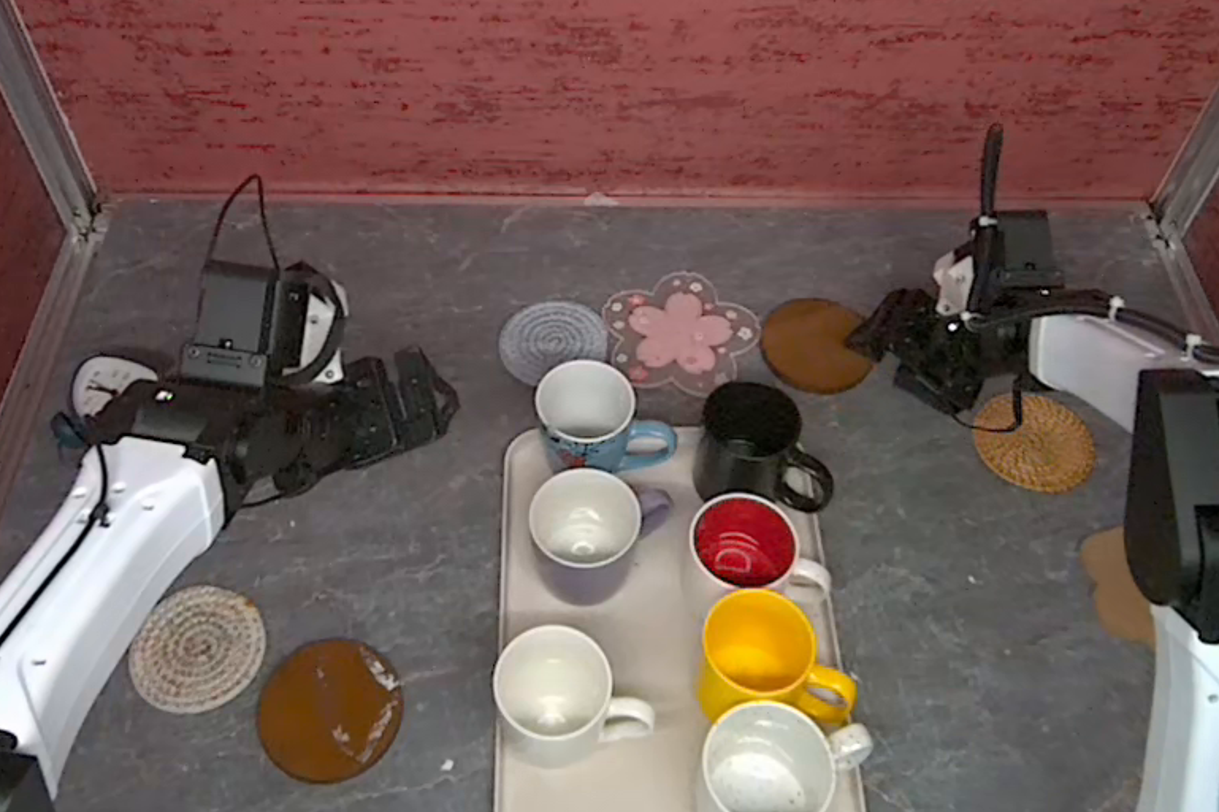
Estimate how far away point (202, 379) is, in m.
0.66
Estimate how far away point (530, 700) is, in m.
0.88
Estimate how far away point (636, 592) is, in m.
0.95
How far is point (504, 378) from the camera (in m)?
1.09
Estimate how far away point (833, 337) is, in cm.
113.1
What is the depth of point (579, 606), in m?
0.94
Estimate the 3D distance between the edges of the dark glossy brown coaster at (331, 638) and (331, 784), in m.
0.11
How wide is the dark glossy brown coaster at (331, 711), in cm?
11.8
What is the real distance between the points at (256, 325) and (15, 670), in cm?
24.3
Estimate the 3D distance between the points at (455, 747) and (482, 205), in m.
0.59
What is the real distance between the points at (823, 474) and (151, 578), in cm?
57.3
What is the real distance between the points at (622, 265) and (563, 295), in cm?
7.3
